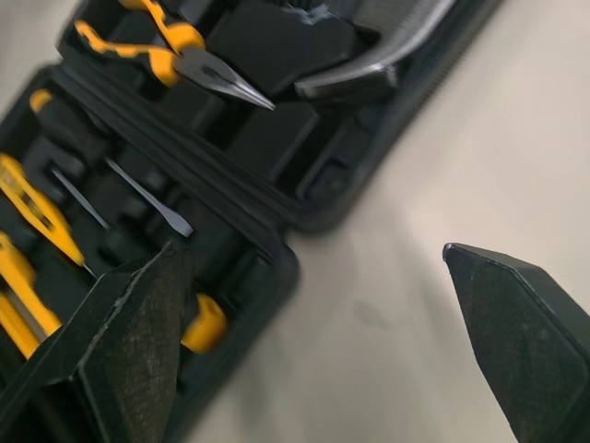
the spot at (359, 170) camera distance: 6in
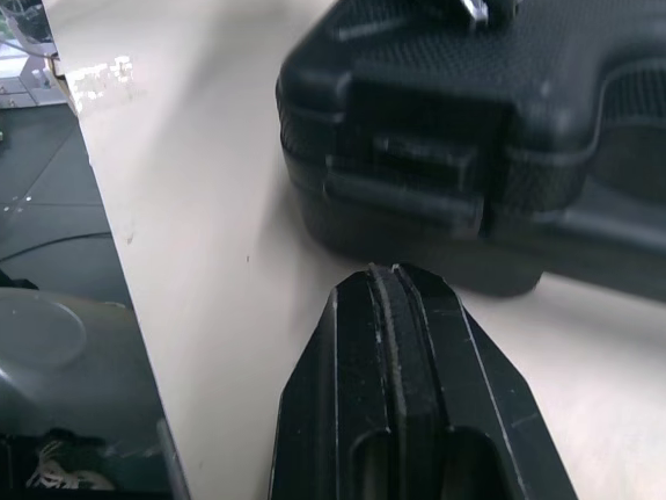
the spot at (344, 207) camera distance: 4in
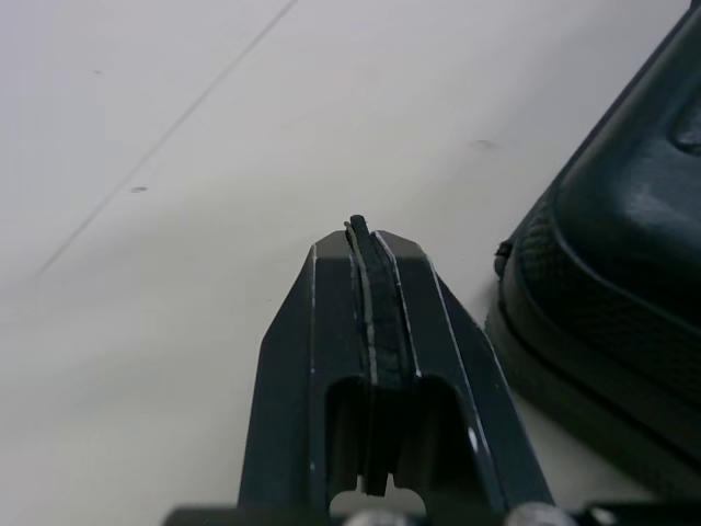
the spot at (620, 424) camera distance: 3in
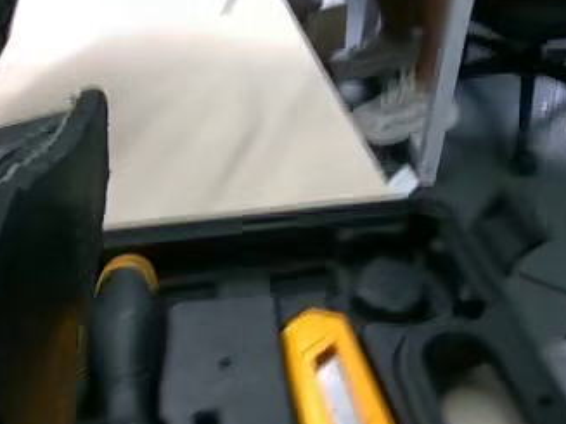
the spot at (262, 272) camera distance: 11in
